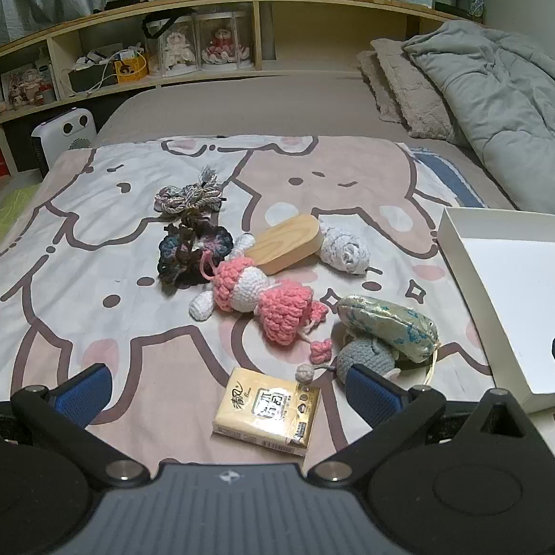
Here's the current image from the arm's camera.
Compute the depth of the wooden oval block at pixel column 284, row 244 in camera coordinates. [millimetres] Format: JSON
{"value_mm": 384}

Any idea how wide the white knit roll at pixel column 343, row 249 is in millimetres? Format: JSON
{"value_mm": 58}

So which is further, the wooden shelf headboard at pixel column 257, row 37 or the brocade pouch at pixel column 388, row 325? Format: JSON
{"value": "wooden shelf headboard"}

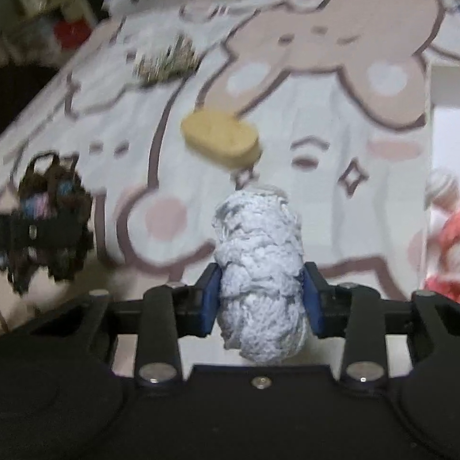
Compute the depth of the wooden oval block at pixel column 221, row 139 in camera coordinates. [millimetres] Format: JSON
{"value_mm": 331}

Any idea how wide the wooden oval block at pixel column 221, row 139 is in millimetres? Format: JSON
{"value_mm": 52}

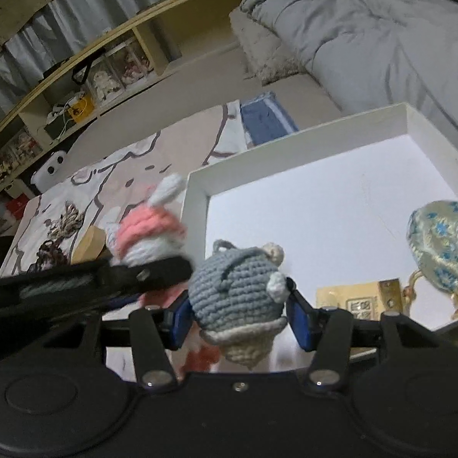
Compute the depth of the grey crochet toy at pixel column 237, row 293 in camera coordinates. [millimetres] Format: JSON
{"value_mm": 112}

Any idea how wide the grey crochet toy at pixel column 237, row 293 is in millimetres? Format: JSON
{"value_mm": 39}

